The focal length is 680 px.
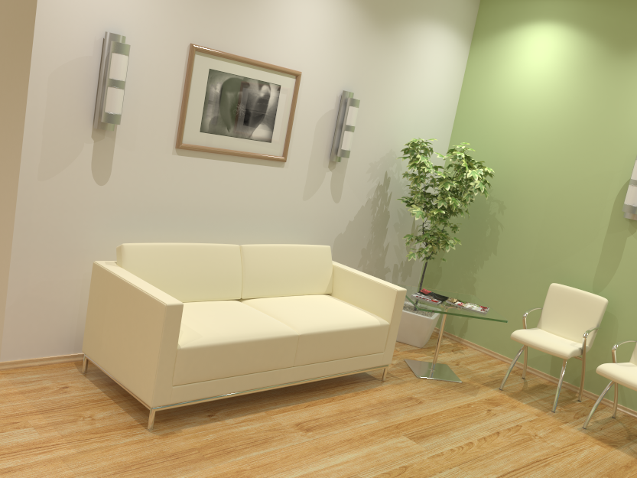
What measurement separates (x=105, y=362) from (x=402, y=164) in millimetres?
3372

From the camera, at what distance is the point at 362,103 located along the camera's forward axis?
577 cm

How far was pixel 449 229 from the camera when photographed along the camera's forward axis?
6730 millimetres

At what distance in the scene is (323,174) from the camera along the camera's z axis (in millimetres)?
5663

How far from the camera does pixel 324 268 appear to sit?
5386mm

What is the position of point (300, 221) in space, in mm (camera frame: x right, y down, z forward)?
(-145, -145, 5617)

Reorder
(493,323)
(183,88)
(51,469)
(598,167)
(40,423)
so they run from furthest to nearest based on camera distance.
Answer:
(493,323) > (598,167) > (183,88) > (40,423) > (51,469)

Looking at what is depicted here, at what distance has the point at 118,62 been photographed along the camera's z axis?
408cm

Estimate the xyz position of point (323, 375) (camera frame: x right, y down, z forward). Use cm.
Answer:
(4, 95, 467)

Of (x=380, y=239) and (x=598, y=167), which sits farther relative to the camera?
(x=380, y=239)

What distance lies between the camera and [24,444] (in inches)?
134

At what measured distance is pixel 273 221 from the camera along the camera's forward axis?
5.41 metres

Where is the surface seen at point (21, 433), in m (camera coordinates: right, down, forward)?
(-1.53, 1.00, 3.50)

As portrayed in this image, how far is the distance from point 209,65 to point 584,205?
3.33m

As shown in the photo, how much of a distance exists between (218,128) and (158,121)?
477 mm

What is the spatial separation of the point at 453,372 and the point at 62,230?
3291 mm

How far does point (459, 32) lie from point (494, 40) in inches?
13.0

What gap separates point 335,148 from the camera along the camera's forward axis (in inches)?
222

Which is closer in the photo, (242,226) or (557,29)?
(242,226)

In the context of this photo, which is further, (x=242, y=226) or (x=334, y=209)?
(x=334, y=209)

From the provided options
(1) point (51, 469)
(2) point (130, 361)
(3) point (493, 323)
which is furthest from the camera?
(3) point (493, 323)

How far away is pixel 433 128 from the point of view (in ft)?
21.4

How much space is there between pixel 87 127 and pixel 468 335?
4.05 metres
